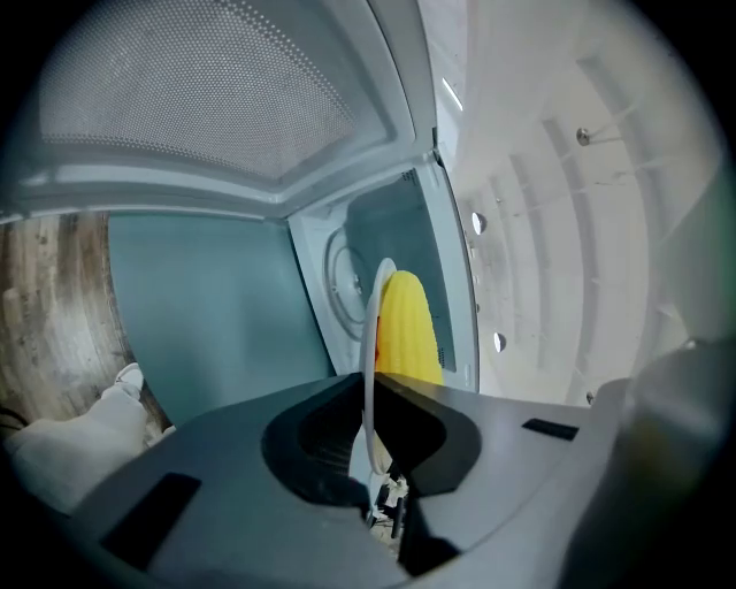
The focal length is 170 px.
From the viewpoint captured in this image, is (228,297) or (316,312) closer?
(228,297)

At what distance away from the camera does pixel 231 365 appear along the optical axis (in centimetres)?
15.5

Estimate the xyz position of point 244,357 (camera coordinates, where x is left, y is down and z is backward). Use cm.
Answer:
(14.3, 7.6, -17.2)

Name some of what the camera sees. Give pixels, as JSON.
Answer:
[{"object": "corn", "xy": [406, 327]}]

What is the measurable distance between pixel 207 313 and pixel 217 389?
80mm

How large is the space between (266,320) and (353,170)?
0.714 ft

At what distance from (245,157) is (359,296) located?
290 mm

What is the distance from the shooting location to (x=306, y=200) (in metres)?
0.22

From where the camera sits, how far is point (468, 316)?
199mm

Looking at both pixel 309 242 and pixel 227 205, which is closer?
pixel 227 205

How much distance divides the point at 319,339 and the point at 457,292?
23.3 cm

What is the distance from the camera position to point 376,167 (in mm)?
178

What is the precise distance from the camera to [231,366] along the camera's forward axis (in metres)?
0.15

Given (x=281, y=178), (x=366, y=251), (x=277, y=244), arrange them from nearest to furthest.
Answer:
(x=281, y=178) < (x=277, y=244) < (x=366, y=251)

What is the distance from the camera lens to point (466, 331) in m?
0.20

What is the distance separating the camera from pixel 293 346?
0.800 feet

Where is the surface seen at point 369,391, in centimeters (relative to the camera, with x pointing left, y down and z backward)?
(-0.2, 5.8, -9.3)

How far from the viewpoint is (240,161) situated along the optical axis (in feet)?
0.38
